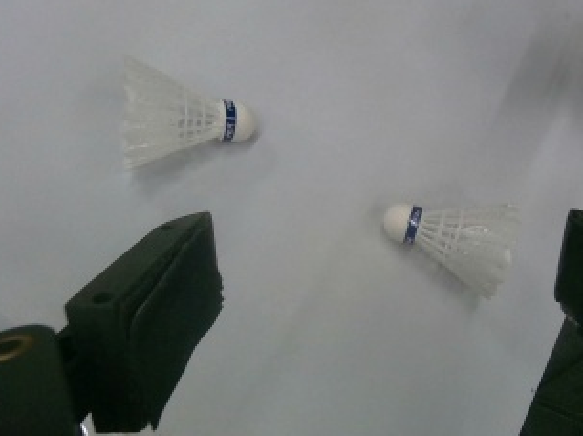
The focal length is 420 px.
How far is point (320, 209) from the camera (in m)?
0.279
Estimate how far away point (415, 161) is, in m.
0.308
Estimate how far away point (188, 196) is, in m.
0.260
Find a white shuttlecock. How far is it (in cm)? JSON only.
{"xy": [174, 117], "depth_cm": 23.2}
